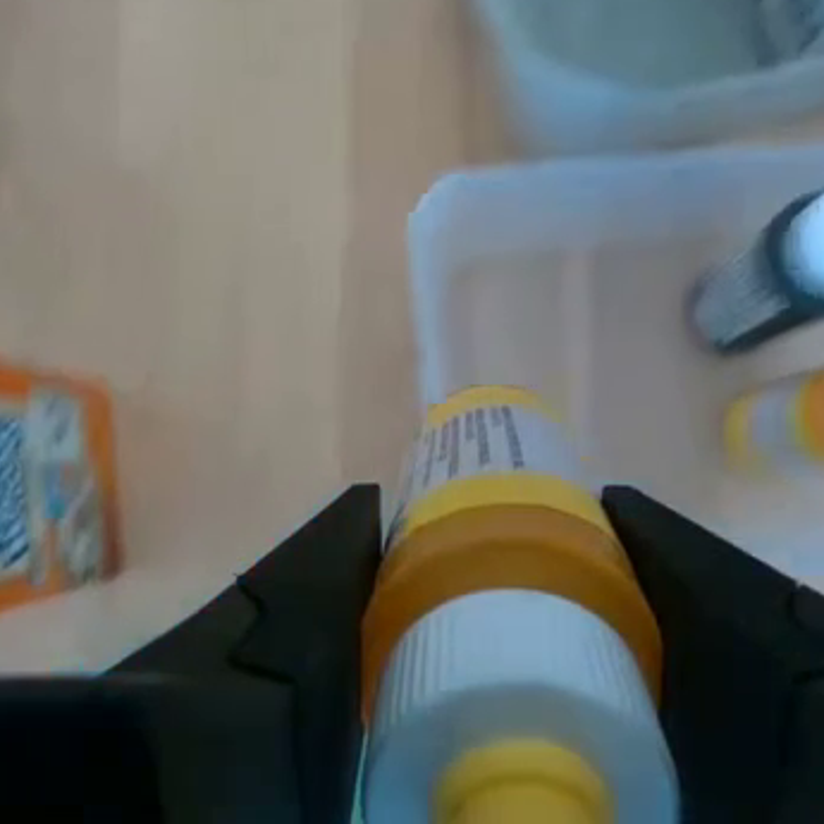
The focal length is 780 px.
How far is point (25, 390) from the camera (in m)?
0.238
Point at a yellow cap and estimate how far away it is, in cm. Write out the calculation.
Location: (519, 779)
Edge pixels: (440, 782), (603, 782)
Span in pixels = 603 - 440 = 163 px
True span ≈ 1.3 cm
Depth = focal length × true span / span in pixels = 780 × 1.3 / 163 = 6.2 cm
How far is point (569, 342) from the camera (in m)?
0.292
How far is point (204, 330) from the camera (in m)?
0.298
